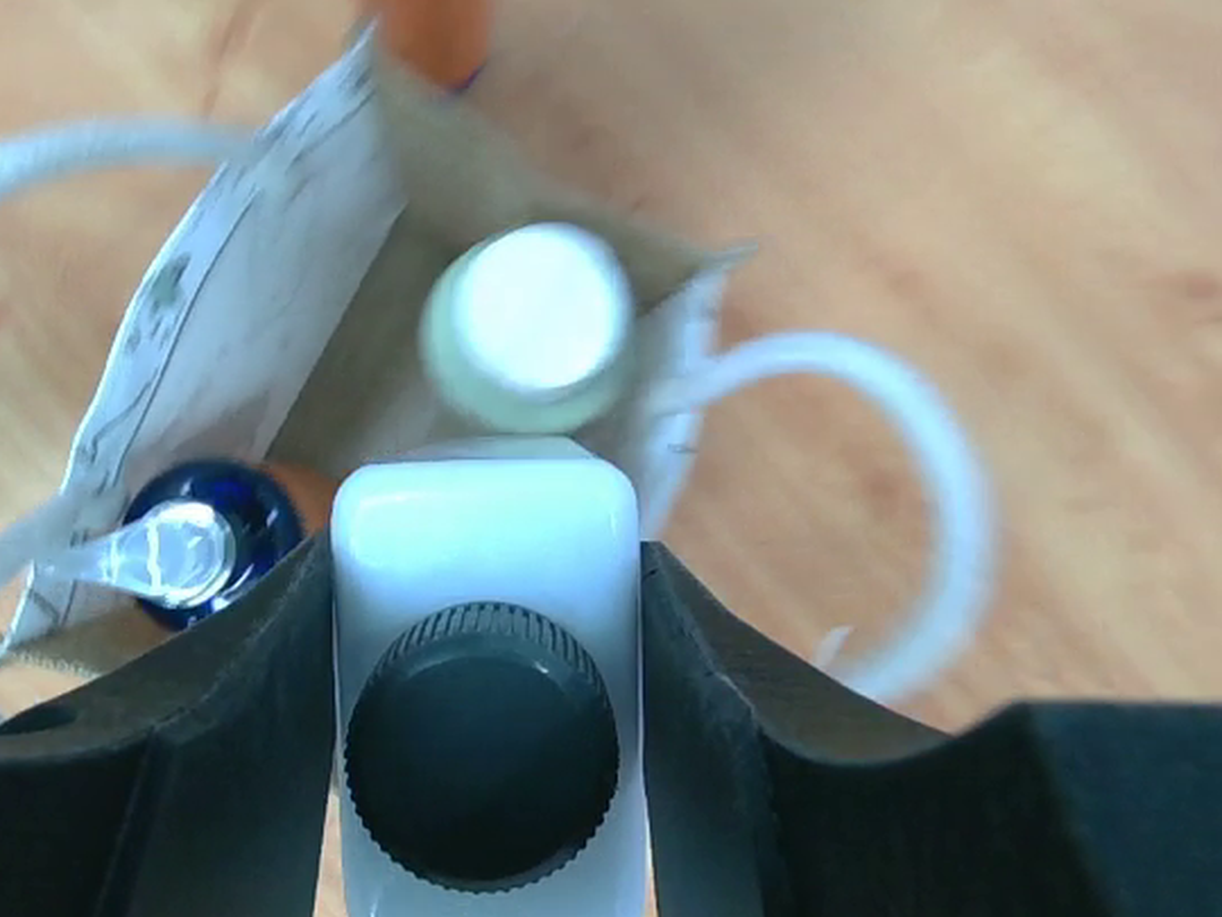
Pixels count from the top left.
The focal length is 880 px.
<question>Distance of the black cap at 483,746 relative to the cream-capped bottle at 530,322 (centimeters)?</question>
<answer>Approximately 16.0 centimetres.</answer>
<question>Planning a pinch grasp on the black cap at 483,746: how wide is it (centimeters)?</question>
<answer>Just about 3.4 centimetres.</answer>
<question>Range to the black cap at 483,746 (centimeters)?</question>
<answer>10.8 centimetres from the camera.</answer>
